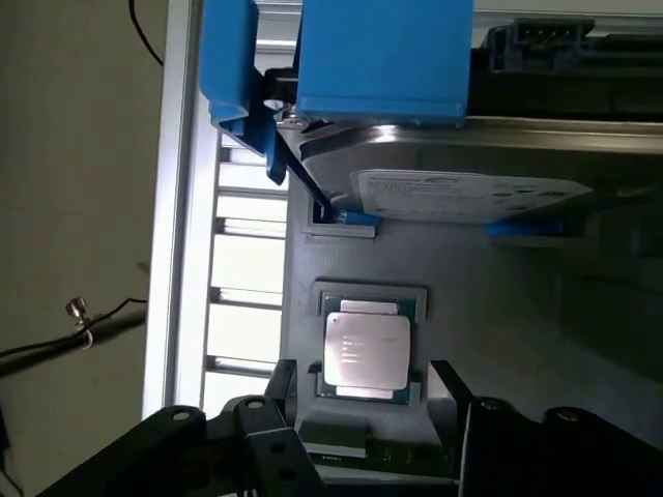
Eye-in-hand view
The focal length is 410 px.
Q: I'd like the distance from the camera to the hard drive at [465, 192]. [mm] A rough figure will do. Leave out the unit.
A: 118
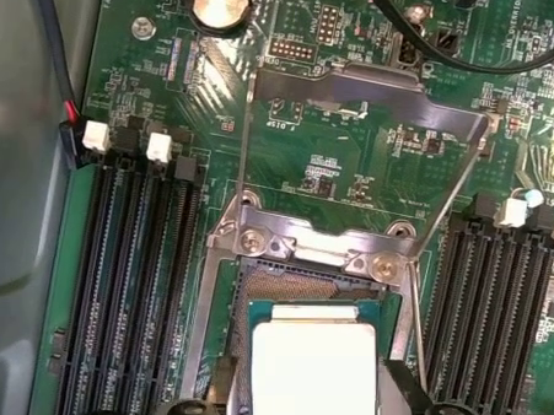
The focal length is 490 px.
Q: I'd like the distance from the camera to the cpu at [316, 381]. [mm] A rough figure will do. Leave out the unit.
A: 154
